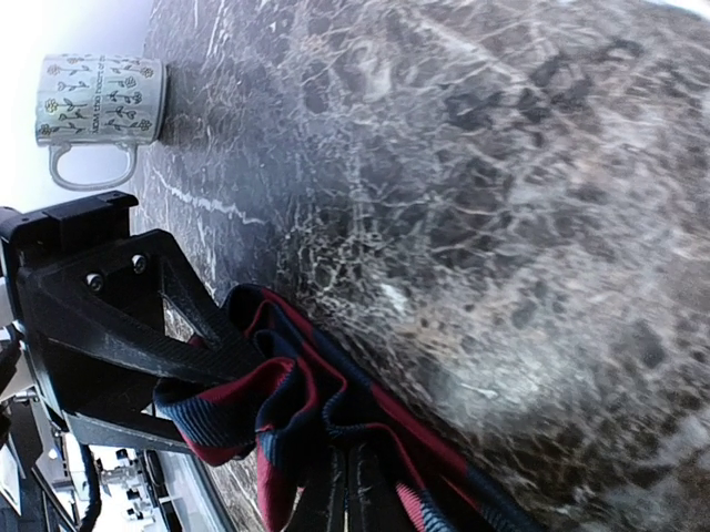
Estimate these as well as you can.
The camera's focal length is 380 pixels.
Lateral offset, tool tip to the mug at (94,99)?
0.208 meters left
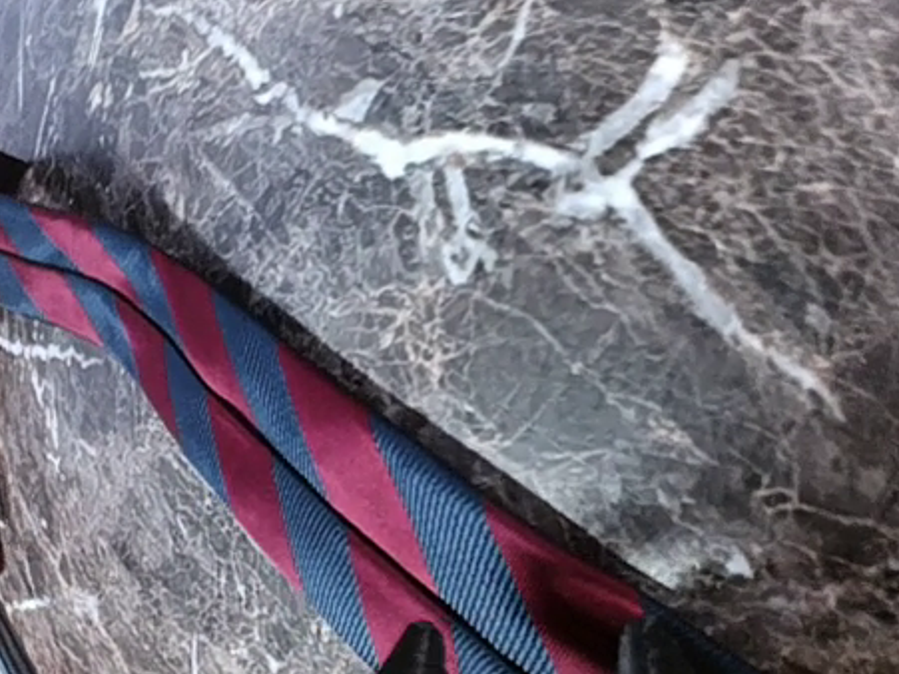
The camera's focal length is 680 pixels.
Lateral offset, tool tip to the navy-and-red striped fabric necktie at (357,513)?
0.034 meters left
